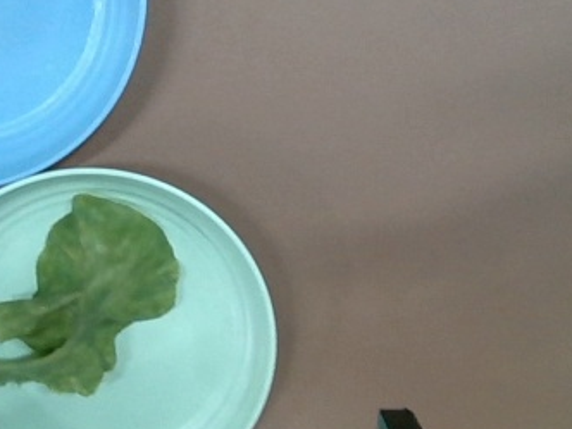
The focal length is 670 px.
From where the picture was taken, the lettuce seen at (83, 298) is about 0.33 metres away.
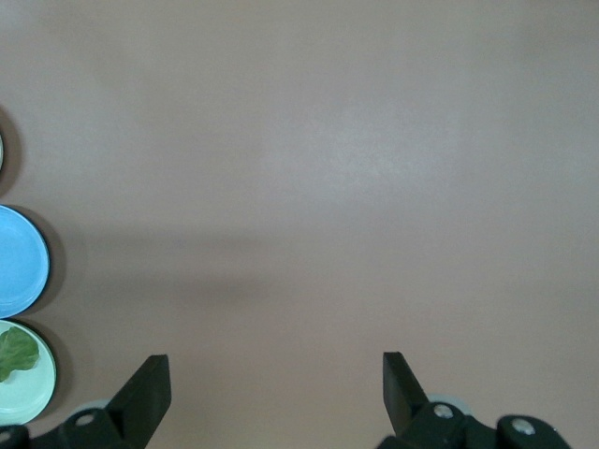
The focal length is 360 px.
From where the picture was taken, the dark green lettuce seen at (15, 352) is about 0.62 metres away.
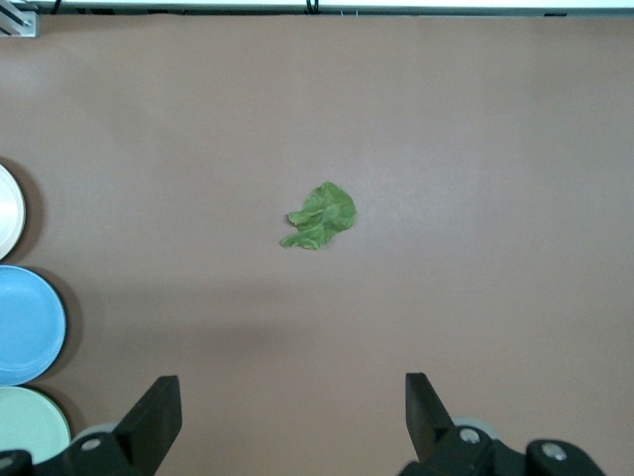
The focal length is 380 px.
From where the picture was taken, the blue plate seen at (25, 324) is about 0.64 metres away.
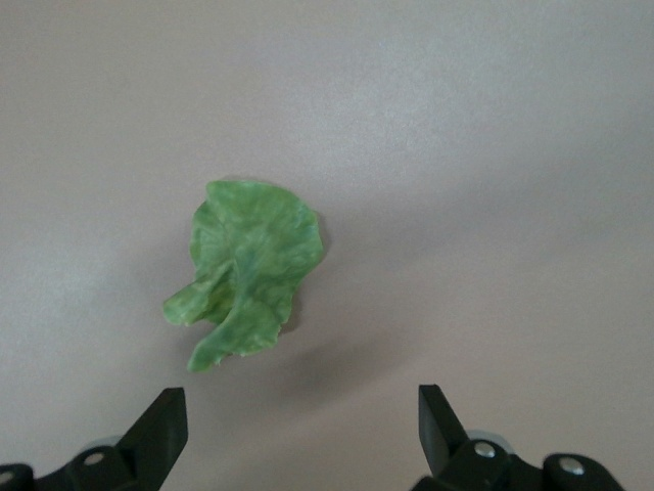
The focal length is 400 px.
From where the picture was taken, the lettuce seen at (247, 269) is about 0.26 metres away.
